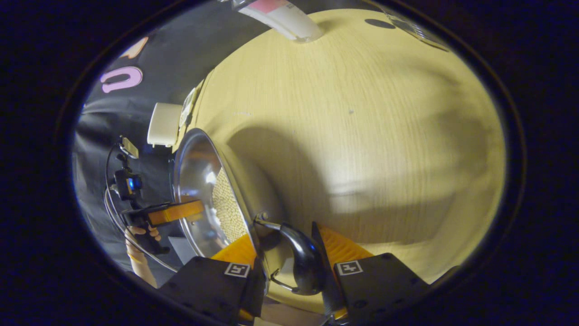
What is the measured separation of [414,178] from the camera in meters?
0.092

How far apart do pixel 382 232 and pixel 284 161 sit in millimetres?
140

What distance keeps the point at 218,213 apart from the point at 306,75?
308mm

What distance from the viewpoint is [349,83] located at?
0.124m

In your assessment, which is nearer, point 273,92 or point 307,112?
point 307,112

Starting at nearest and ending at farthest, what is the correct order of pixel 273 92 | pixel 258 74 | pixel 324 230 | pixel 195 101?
pixel 324 230
pixel 273 92
pixel 258 74
pixel 195 101

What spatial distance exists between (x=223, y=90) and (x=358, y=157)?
1.126ft

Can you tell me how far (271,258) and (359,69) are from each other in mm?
232

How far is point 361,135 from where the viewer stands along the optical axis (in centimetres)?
12.2

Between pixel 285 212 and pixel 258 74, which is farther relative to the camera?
pixel 258 74

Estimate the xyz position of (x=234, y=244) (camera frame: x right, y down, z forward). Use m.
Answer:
(-0.045, 0.072, 0.097)

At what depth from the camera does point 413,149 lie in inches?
3.65

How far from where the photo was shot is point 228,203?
232 millimetres

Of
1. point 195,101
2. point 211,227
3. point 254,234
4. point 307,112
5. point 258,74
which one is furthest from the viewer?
point 195,101

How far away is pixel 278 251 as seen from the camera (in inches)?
4.48

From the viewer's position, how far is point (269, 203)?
0.438ft

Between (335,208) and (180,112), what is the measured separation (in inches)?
33.05

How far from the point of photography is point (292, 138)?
16.5 centimetres

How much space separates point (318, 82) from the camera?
0.146 m

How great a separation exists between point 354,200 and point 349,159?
0.144 feet

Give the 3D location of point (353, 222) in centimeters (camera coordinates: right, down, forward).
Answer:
(6.1, 6.1, 12.3)

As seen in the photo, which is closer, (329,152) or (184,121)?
(329,152)

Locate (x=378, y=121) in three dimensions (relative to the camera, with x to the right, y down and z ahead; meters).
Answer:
(0.082, -0.048, 0.111)
